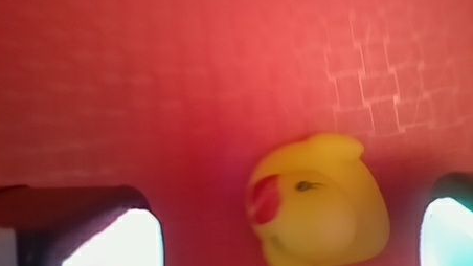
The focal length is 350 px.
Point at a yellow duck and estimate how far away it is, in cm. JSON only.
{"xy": [316, 209], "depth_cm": 7.9}
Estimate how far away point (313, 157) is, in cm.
9.0
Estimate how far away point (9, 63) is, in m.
0.10
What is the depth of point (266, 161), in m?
0.09
